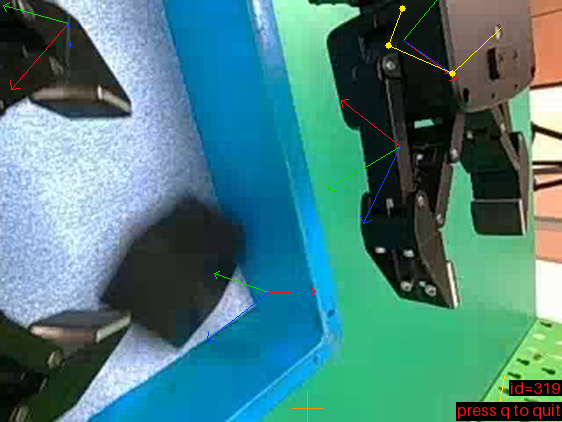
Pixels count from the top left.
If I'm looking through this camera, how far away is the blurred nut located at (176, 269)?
289 millimeters
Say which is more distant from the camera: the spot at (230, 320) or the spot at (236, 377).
the spot at (230, 320)
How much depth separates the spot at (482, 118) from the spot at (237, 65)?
68 millimeters
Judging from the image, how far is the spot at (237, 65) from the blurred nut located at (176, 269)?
153 millimeters
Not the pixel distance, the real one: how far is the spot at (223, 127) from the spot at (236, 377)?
181 millimeters
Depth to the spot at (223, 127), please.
278 millimeters
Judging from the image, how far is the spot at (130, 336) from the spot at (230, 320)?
85 millimeters
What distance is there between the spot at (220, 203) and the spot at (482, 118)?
207 millimeters
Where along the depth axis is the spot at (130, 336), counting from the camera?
280 millimeters
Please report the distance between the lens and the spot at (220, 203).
319 millimeters
